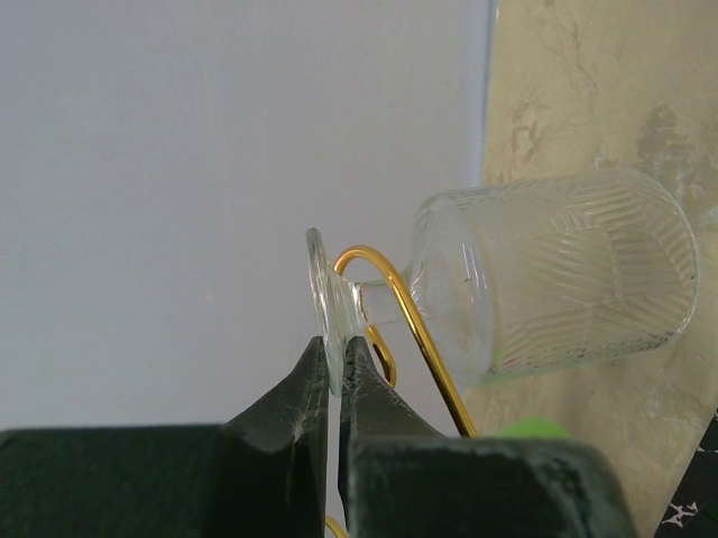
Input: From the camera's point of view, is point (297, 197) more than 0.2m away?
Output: Yes.
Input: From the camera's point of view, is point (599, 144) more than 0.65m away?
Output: No.
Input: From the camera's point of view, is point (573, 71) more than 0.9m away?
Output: No.
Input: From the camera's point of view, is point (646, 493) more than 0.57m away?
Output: No.
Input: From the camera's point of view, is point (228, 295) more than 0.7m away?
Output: No.
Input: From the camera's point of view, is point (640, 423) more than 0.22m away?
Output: Yes.
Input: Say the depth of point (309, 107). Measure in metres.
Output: About 0.416m.
